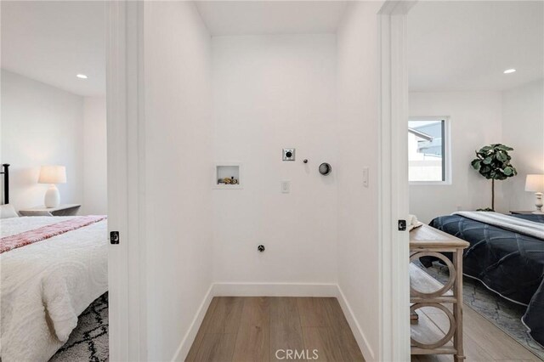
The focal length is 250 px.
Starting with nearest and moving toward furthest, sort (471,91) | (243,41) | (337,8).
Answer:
1. (337,8)
2. (243,41)
3. (471,91)

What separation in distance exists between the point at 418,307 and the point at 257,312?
1.24 metres

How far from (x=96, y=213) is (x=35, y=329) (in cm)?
360

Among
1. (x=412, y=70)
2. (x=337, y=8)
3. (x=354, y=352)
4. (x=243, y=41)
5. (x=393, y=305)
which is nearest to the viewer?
(x=393, y=305)

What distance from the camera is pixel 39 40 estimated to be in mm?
2609

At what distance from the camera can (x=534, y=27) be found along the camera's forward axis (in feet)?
8.01

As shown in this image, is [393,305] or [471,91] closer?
[393,305]

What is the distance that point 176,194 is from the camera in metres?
1.54

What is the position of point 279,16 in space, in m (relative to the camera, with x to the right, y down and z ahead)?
(0.06, -1.40, 2.09)

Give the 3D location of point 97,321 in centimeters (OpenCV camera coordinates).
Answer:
(-142, 115, 201)

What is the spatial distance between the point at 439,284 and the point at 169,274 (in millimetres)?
2729

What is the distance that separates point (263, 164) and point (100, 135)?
376 cm

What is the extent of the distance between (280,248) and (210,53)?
78.3 inches

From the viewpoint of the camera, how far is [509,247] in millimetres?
2158

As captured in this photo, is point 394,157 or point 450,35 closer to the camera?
point 394,157

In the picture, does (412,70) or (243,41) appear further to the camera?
(412,70)

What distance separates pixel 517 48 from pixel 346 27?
7.80 ft

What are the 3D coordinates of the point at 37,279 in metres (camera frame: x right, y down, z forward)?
(-1.47, 0.61, 1.54)

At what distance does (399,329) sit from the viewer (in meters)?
1.33

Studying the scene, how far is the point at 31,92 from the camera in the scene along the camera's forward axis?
362cm

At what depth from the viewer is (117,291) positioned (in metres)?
1.13

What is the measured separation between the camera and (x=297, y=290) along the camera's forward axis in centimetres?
238

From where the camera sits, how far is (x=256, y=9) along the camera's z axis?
2.00 metres
